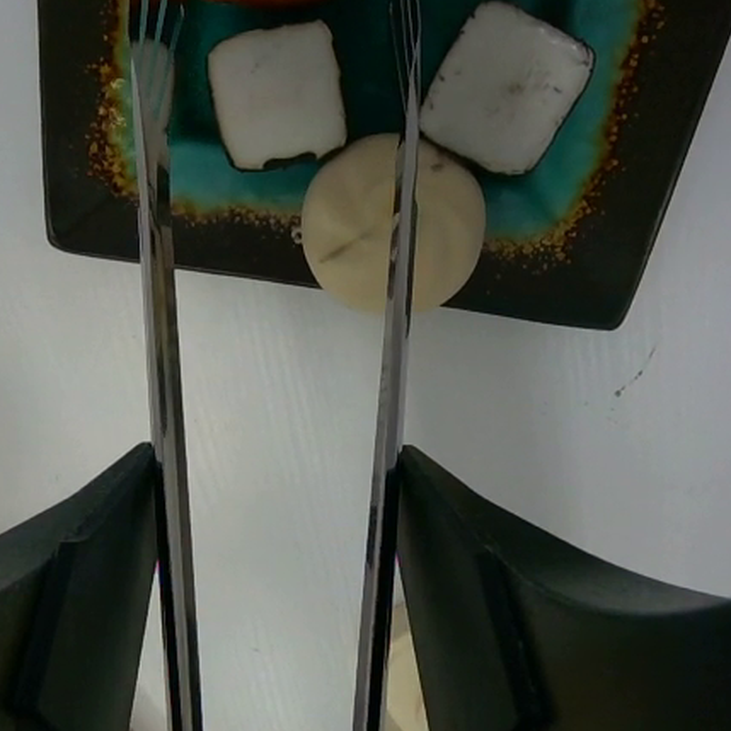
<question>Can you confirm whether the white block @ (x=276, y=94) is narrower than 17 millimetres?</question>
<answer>no</answer>
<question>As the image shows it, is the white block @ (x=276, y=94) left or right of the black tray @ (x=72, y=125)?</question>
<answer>right</answer>
